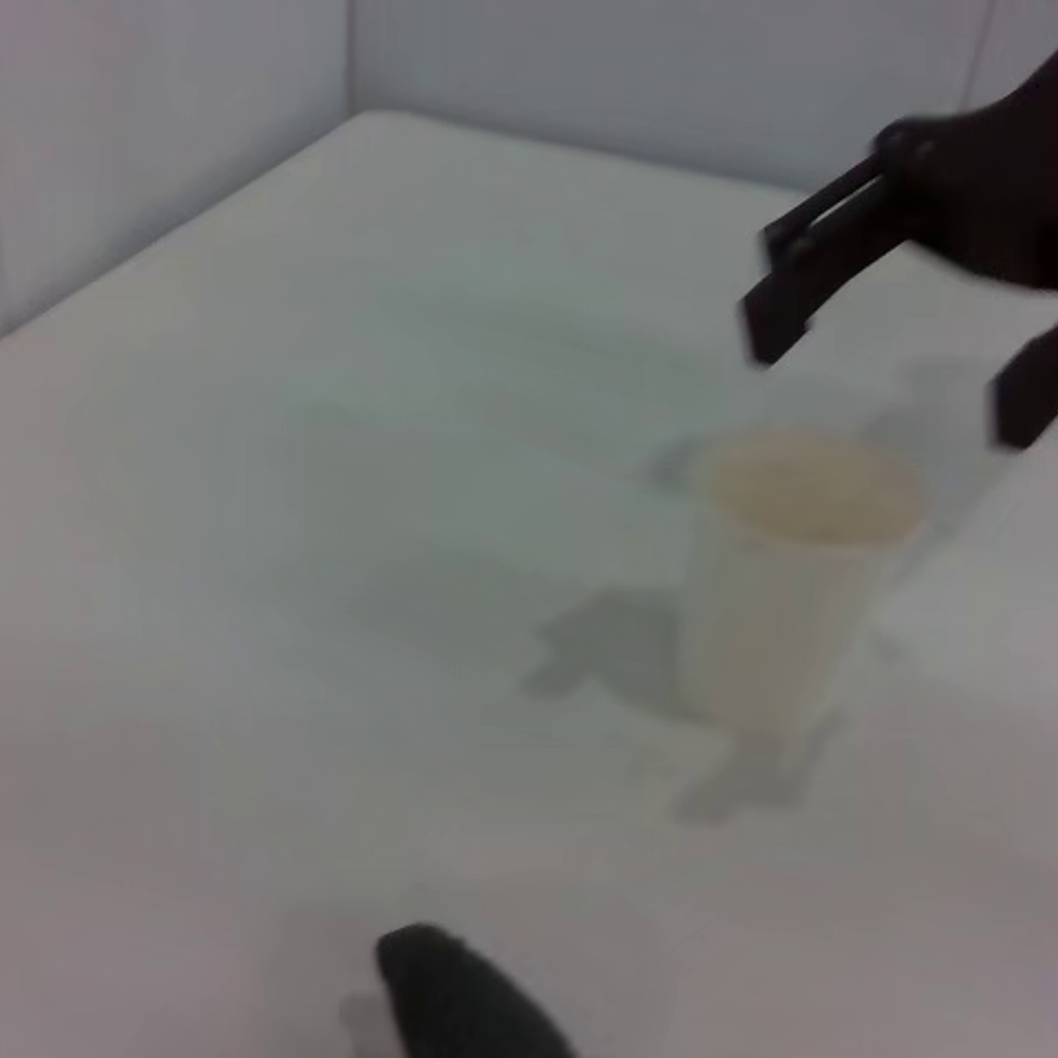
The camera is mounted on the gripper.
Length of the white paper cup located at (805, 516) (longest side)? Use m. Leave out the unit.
0.102
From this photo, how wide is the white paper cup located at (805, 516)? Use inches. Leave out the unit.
2.3
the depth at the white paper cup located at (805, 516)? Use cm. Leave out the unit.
43.8
